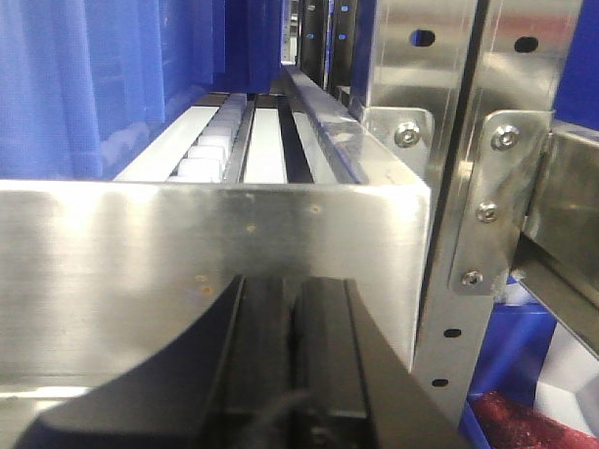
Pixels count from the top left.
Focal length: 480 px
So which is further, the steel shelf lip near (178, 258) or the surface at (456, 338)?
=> the surface at (456, 338)
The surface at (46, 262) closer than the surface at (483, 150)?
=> yes
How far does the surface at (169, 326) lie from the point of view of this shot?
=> 124 mm
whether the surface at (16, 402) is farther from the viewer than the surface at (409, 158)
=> no
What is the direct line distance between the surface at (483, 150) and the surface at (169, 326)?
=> 212 mm
